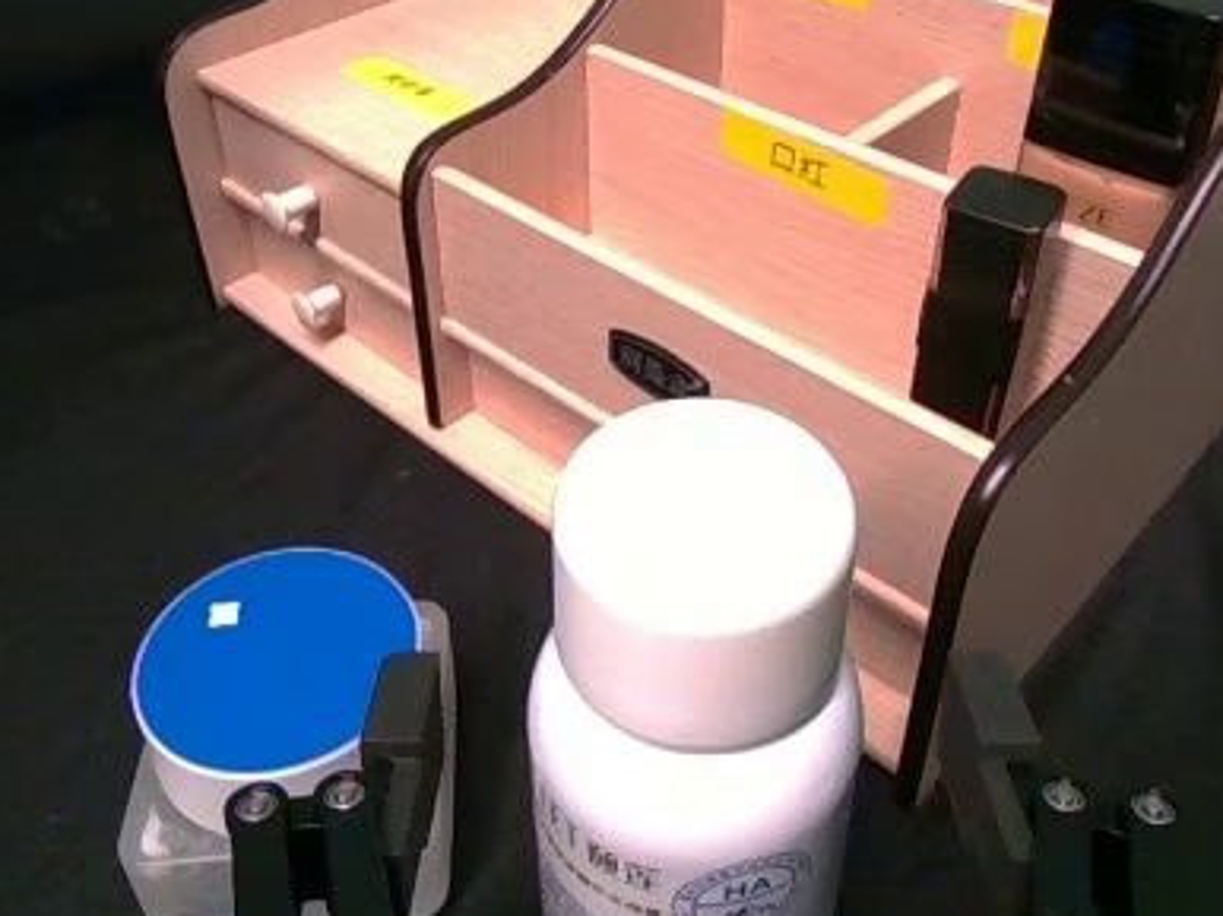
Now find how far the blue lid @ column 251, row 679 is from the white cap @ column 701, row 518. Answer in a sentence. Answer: Measured in 3D, the distance from the white cap @ column 701, row 518 to the blue lid @ column 251, row 679 is 0.127 m.
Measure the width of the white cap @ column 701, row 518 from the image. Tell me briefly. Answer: The white cap @ column 701, row 518 is roughly 0.033 m across.
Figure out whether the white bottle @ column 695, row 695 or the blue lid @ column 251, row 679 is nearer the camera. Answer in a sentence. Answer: Of the blue lid @ column 251, row 679 and the white bottle @ column 695, row 695, the lower depth value goes to the white bottle.
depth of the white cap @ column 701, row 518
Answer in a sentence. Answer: From the lens, the white cap @ column 701, row 518 is about 0.140 m away.
